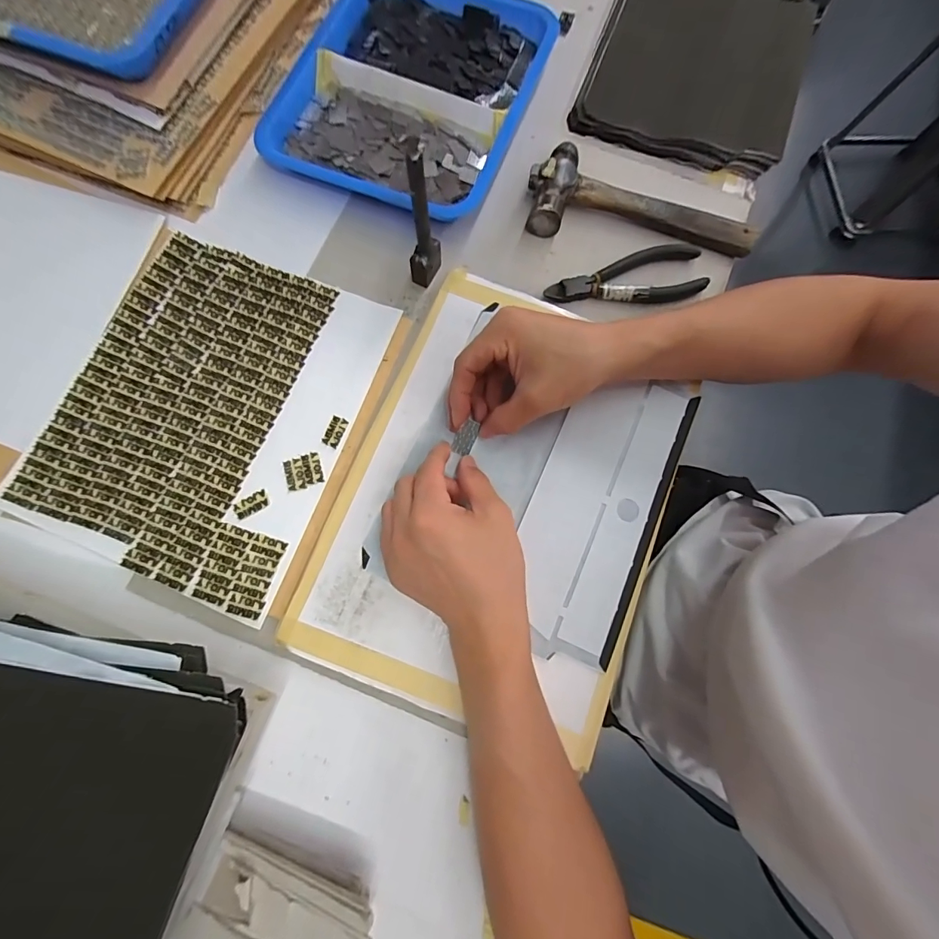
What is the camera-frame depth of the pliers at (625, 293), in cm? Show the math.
Edge pixels: (543, 293), (700, 255)
True size across the view ≈ 15.1 cm
Size in the image = √((700 − 543)² + (293 − 255)²) = 162 px
Focal length ≈ 420 px
Distance = focal length × true size / size in the image = 420 × 15.1 / 162 = 39.1 cm
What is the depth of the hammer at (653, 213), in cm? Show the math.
Edge pixels: (529, 210), (757, 234)
True size across the view ≈ 21.7 cm
Size in the image = √((757 − 529)² + (234 − 210)²) = 229 px
Distance = focal length × true size / size in the image = 420 × 21.7 / 229 = 39.8 cm
